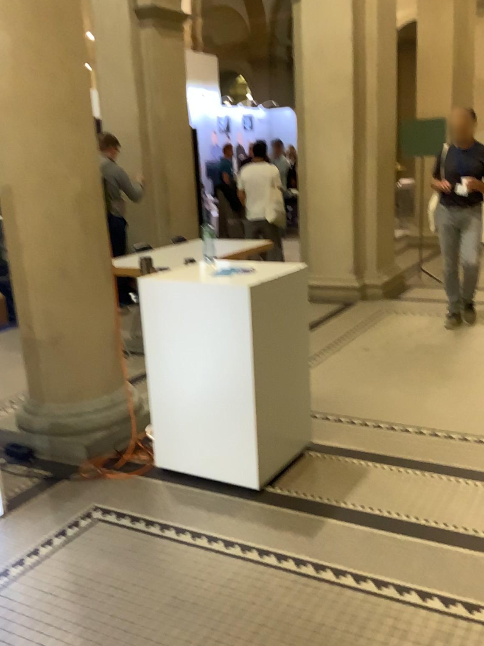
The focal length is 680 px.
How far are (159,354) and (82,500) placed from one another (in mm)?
778

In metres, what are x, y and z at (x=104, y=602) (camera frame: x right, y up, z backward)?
(-0.49, -1.01, -2.41)

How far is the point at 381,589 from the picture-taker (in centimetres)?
239

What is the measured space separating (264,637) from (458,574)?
0.78 m

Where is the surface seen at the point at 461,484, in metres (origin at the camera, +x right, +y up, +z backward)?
(1.03, -0.76, -3.15)

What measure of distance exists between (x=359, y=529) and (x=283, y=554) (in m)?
0.36

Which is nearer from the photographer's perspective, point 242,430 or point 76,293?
point 242,430

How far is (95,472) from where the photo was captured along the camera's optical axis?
137 inches

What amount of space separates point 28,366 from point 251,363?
1410 millimetres

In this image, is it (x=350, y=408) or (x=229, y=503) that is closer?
(x=229, y=503)

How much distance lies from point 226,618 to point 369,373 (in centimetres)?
273

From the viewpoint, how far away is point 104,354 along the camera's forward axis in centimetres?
381

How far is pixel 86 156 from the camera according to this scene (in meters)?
3.54

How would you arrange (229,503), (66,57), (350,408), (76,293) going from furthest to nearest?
(350,408), (76,293), (66,57), (229,503)

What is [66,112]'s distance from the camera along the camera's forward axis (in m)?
3.43

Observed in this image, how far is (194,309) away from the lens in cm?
308

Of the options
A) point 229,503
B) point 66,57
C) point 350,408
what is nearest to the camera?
point 229,503

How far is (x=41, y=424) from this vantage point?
3.72 meters

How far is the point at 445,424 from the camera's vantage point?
3825 mm

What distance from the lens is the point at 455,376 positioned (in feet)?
15.1

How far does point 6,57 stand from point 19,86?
138 millimetres

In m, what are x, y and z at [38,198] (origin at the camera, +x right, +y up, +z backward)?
(-1.02, 0.62, -3.45)
